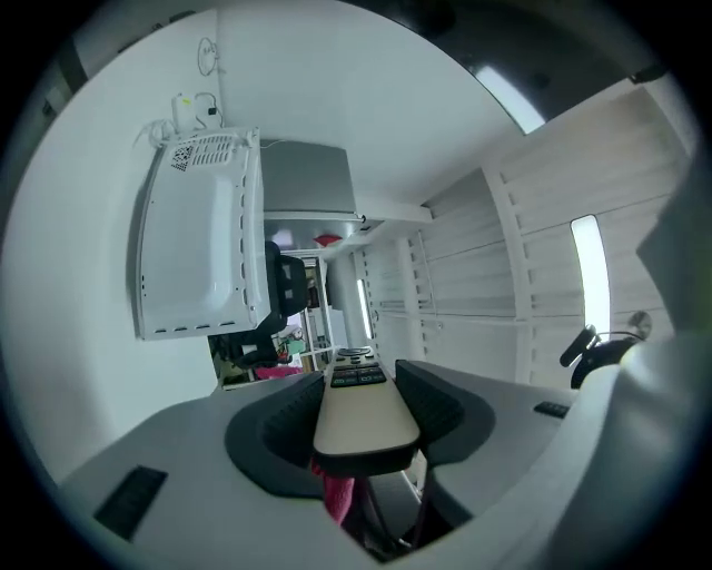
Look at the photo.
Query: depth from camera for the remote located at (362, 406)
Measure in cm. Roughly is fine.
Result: 7 centimeters.
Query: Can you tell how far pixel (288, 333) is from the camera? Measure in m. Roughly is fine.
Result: 1.66 meters.
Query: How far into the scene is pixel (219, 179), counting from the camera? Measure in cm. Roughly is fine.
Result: 23 centimeters.
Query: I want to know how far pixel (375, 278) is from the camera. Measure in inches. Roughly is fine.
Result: 138 inches.
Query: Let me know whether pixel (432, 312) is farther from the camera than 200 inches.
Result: No.
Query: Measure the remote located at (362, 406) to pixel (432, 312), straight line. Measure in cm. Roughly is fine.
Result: 245 centimeters.
